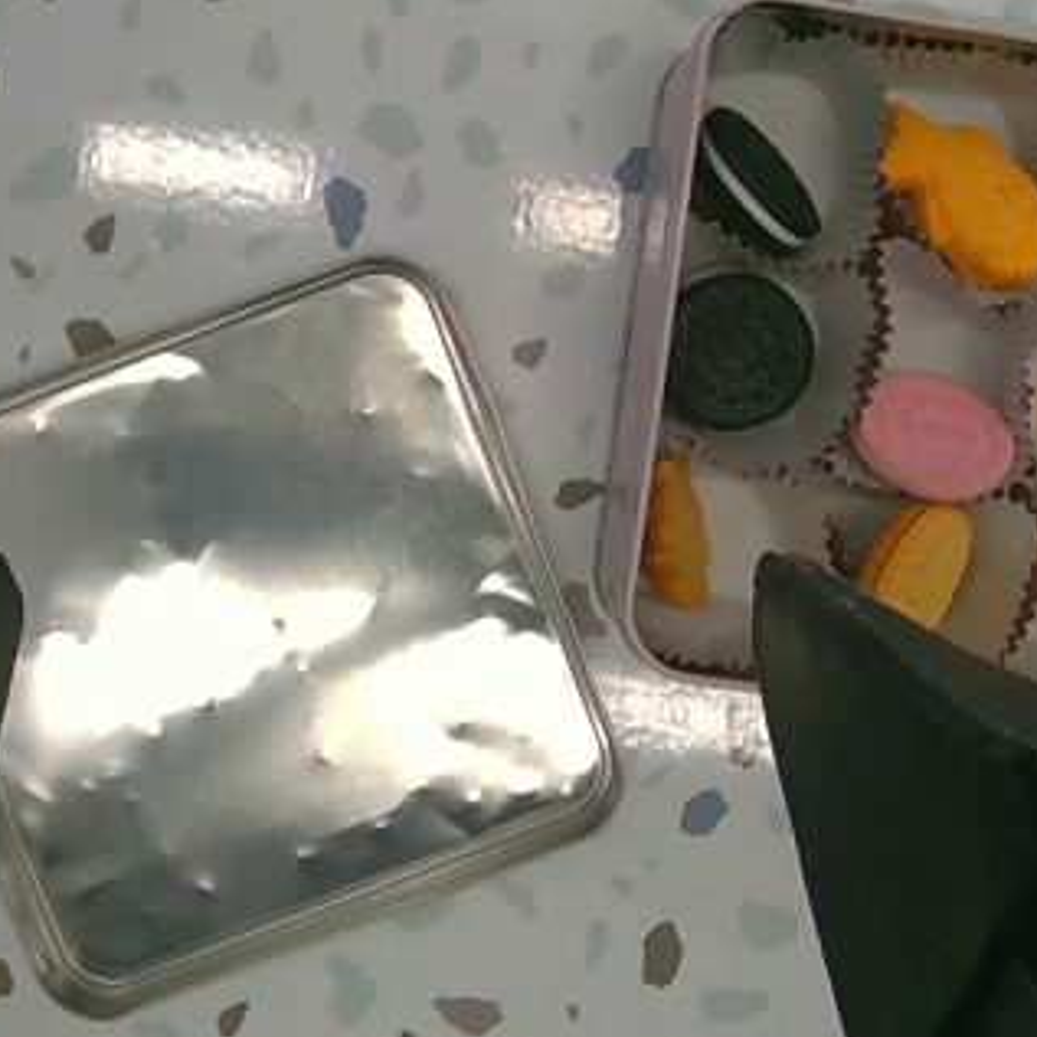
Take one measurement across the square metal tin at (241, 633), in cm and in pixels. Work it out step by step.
Actual size ≈ 18.6 cm
Opposite edges: (130, 346), (352, 920)
Size in pixels = √((352 - 130)² + (920 - 346)²) = 615 px
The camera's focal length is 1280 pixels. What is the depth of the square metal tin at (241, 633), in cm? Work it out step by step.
Distance from the camera = focal length × actual size / size in pixels = 1280 × 18.6 / 615 = 38.7 cm
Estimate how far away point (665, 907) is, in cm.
38.7
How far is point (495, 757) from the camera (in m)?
0.385
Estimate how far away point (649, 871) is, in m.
0.387
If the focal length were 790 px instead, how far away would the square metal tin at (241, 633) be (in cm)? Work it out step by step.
Distance from the camera = focal length × actual size / size in pixels = 790 × 18.6 / 615 = 23.9 cm
